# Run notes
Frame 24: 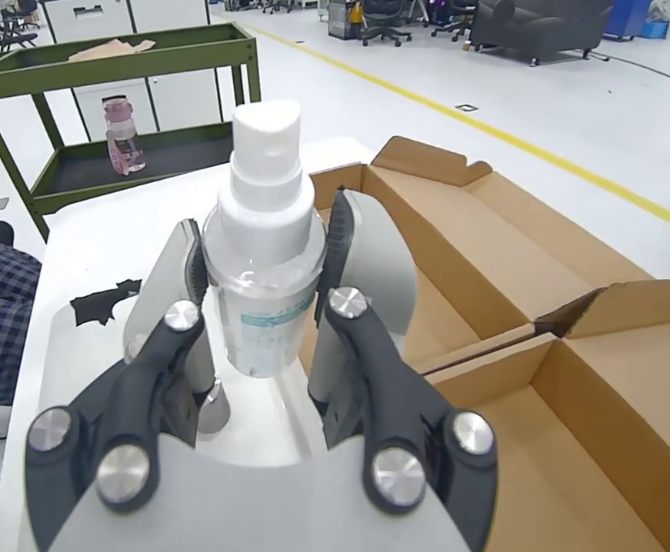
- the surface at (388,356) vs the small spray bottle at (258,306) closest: The surface at (388,356).
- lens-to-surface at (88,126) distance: 1.63 meters.
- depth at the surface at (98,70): 0.68 meters.
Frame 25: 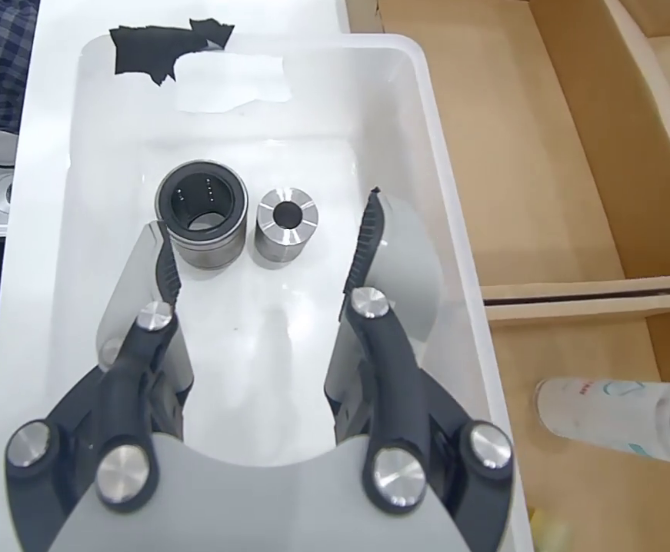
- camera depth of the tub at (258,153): 0.27 meters.
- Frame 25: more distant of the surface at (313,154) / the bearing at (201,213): The surface at (313,154).
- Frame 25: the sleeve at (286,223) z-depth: 0.22 meters.
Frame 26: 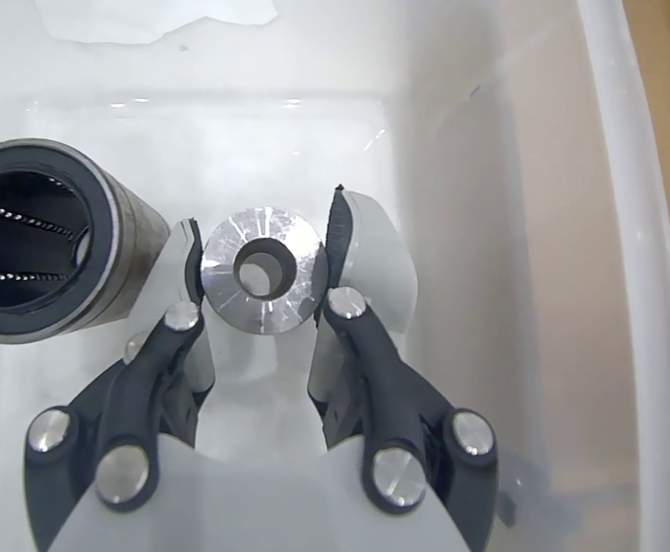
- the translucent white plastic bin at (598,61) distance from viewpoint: 0.08 meters.
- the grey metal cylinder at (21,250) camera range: 0.09 meters.
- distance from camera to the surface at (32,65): 0.12 meters.
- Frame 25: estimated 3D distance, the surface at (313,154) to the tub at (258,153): 0.04 meters.
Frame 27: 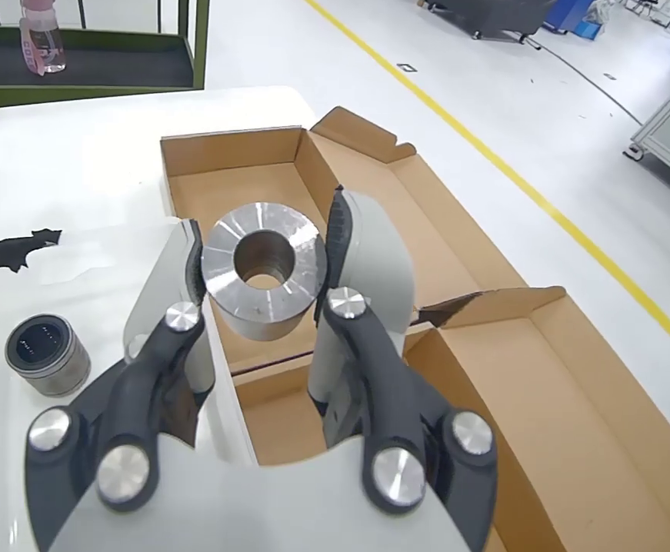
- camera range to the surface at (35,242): 0.28 meters.
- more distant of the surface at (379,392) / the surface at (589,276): The surface at (589,276).
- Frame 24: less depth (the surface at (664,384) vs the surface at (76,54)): The surface at (664,384).
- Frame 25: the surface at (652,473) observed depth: 0.30 meters.
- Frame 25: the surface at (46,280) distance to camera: 0.22 meters.
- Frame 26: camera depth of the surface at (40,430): 0.06 meters.
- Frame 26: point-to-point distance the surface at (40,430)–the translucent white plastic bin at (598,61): 0.13 meters.
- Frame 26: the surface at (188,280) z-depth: 0.10 meters.
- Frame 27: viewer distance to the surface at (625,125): 2.67 meters.
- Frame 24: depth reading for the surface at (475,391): 0.34 meters.
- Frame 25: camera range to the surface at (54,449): 0.06 meters.
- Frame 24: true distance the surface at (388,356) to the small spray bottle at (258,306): 0.04 meters.
